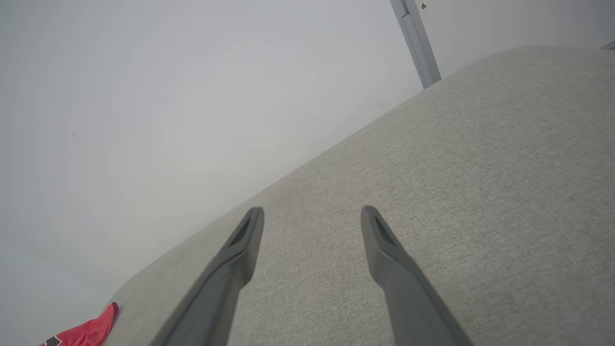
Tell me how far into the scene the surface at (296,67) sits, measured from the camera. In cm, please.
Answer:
~53.0 centimeters
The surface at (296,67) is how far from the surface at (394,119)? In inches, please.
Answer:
~10.6 inches
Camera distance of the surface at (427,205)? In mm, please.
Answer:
~218 millimeters
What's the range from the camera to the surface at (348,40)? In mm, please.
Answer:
~511 millimeters
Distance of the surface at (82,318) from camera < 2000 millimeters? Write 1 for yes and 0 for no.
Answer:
1
